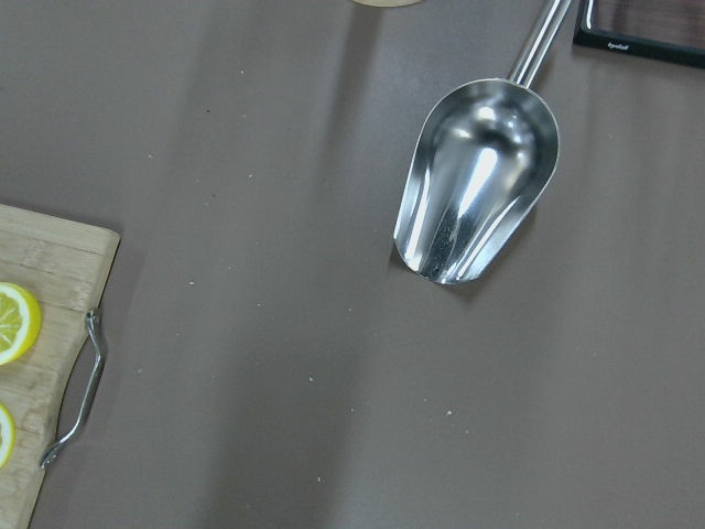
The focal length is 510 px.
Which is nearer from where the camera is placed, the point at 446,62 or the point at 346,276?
the point at 346,276

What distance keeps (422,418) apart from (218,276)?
0.19m

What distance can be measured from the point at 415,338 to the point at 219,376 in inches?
5.86

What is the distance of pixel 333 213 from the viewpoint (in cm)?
40.0

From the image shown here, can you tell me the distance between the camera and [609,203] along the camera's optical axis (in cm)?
39.0

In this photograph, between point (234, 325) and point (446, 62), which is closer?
point (234, 325)

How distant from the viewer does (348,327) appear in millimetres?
382

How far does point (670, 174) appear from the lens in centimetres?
39.2

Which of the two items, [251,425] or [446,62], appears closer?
[251,425]

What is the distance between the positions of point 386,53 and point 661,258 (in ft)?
0.88

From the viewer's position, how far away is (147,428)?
14.77 inches

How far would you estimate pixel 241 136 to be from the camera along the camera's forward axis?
41.6cm

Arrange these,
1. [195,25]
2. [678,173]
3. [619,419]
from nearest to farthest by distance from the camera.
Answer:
[619,419] < [678,173] < [195,25]

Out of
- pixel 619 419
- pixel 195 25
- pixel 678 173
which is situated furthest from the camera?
pixel 195 25

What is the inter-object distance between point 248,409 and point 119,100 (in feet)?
0.91

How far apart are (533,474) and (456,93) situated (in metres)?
0.28

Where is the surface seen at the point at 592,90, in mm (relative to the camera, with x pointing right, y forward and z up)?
(191, 408, 138)

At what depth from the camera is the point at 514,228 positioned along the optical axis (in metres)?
0.36

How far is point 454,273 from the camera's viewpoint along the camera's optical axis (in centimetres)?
36.8

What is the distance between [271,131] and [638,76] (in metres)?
0.30

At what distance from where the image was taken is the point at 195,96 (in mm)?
425

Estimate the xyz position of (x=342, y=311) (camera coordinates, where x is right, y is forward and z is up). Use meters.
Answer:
(-0.009, 0.385, -0.037)

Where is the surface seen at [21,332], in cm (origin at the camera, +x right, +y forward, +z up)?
(-23.6, 36.0, -4.9)
